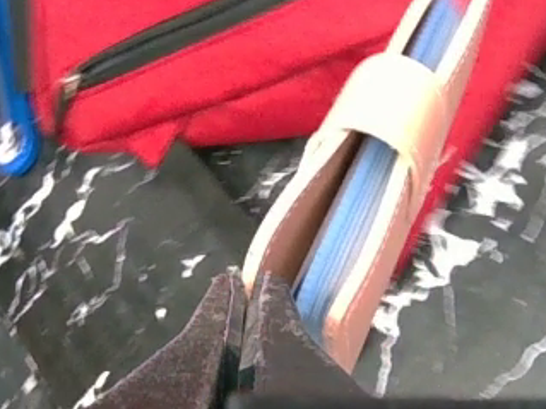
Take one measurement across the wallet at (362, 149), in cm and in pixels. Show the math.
Physical span ≈ 2.7 cm
Edge pixels: (317, 130), (432, 179)
Span in pixels = sqrt((432 - 317)^2 + (179 - 130)^2) = 125 px
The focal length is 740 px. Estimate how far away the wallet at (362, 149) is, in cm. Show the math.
Depth = focal length * physical span / span in pixels = 740 * 2.7 / 125 = 16.0 cm
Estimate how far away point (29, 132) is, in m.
0.502
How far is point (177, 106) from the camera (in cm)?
38.5
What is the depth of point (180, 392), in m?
0.084
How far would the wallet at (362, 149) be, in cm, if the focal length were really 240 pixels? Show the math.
Depth = focal length * physical span / span in pixels = 240 * 2.7 / 125 = 5.2 cm
